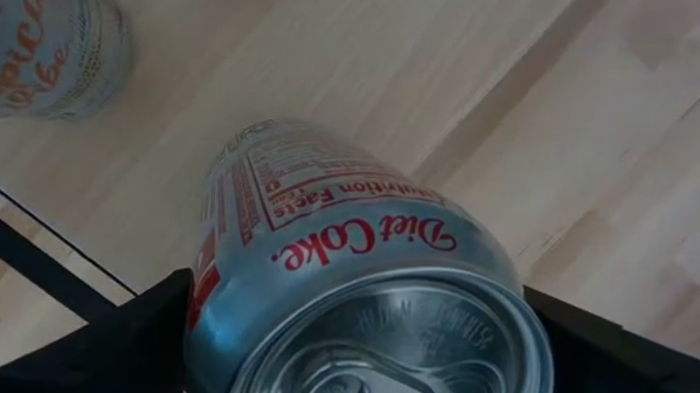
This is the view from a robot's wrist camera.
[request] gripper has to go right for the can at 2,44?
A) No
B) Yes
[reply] A) No
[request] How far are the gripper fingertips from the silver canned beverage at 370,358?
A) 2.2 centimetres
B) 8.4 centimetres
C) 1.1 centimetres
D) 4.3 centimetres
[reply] D) 4.3 centimetres
